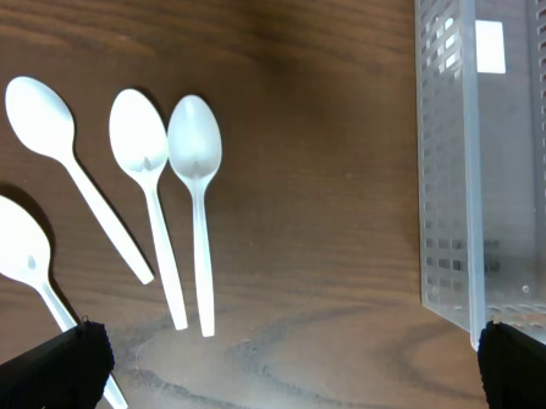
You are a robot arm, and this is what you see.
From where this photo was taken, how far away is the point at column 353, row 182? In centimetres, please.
30.5 cm

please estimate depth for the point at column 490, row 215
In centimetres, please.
31.5 cm

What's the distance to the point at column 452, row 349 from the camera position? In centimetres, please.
30.4 cm

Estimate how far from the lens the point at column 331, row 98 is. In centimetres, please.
30.8 cm

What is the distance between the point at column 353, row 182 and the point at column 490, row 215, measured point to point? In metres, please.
0.118 m

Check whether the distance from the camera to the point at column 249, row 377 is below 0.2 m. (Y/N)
N

